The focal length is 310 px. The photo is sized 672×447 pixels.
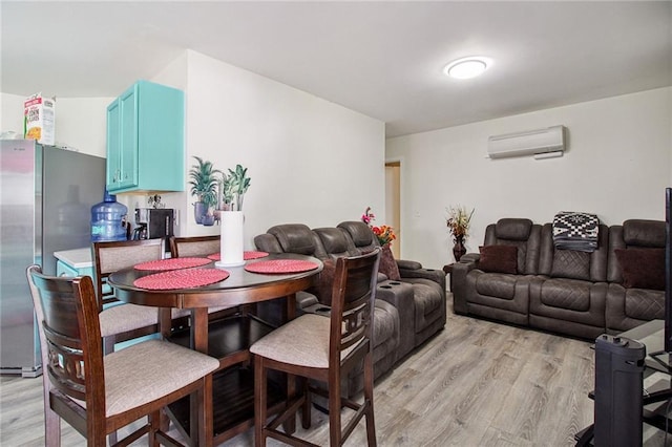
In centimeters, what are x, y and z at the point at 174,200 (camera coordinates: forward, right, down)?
(267, -140, -20)

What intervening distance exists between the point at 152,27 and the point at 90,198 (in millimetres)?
1771

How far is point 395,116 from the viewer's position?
168 inches

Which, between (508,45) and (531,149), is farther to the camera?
(531,149)

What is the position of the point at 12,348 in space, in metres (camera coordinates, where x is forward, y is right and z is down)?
(2.41, -2.54, 0.99)

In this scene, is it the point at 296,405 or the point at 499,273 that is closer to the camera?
the point at 296,405

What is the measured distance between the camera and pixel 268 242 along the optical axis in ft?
8.63

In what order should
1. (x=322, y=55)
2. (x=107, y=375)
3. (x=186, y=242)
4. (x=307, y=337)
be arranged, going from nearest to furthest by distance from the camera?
(x=107, y=375) → (x=307, y=337) → (x=186, y=242) → (x=322, y=55)

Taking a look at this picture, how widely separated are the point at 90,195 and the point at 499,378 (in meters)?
3.95

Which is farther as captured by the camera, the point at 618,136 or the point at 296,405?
the point at 618,136

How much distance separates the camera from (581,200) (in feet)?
12.3

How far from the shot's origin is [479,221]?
4512mm

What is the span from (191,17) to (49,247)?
7.25 ft

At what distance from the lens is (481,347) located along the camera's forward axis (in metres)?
2.86

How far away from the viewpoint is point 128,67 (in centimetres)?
274

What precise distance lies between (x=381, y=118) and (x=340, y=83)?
4.40 feet

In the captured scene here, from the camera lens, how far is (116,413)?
996 mm

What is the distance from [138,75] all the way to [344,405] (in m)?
3.30

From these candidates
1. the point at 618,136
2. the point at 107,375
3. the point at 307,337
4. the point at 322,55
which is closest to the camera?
the point at 107,375

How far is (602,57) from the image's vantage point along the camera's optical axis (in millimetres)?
2611

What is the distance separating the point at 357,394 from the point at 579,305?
2.40 metres

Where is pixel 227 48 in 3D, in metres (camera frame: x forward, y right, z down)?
(2.45, -0.87, -1.40)

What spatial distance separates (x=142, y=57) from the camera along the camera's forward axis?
256 cm
